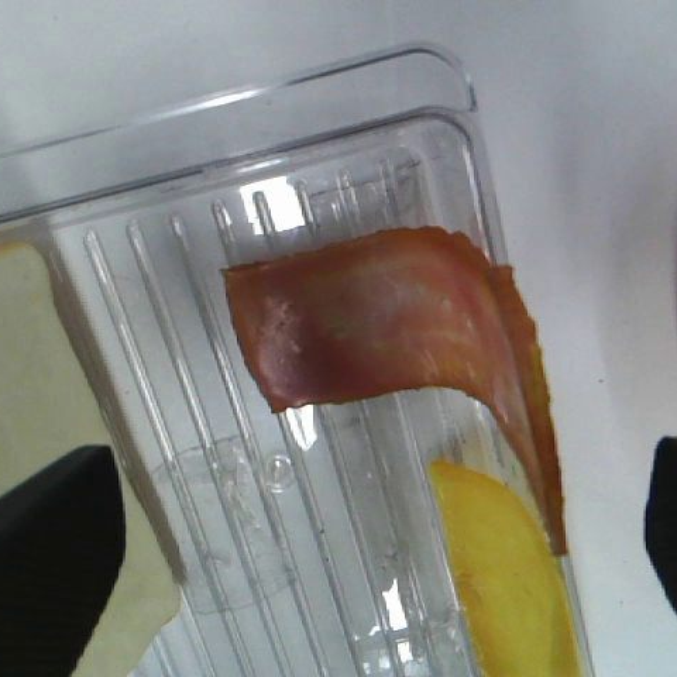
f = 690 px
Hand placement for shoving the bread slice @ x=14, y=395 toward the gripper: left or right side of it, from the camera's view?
Left.

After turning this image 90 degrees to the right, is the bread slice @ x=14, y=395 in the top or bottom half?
Top.

